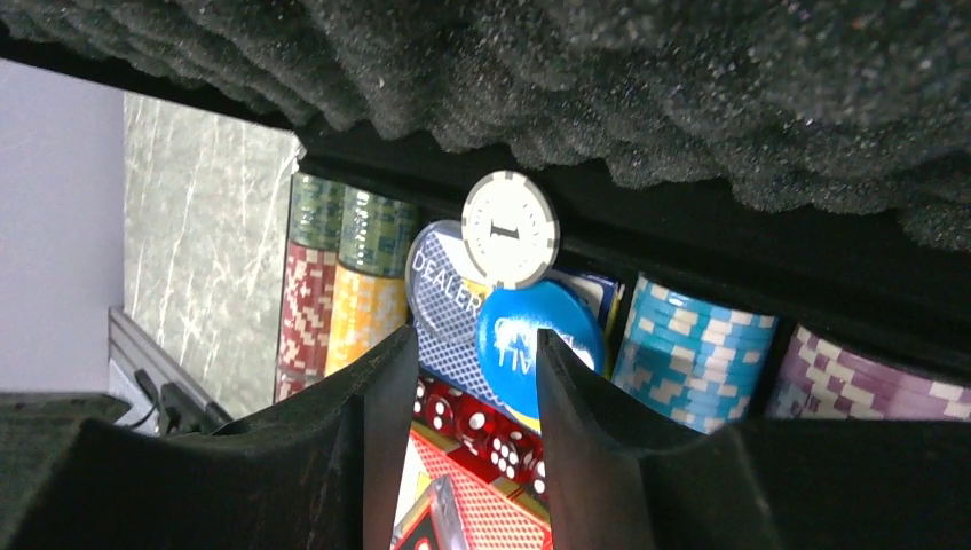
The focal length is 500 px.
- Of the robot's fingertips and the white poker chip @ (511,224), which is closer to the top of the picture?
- the white poker chip @ (511,224)
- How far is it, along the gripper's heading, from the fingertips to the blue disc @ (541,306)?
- ~18 mm
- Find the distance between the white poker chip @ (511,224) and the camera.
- ~165 mm
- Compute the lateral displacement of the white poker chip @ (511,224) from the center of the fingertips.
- 11 mm right
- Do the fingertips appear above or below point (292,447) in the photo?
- above
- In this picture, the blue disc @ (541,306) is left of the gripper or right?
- right
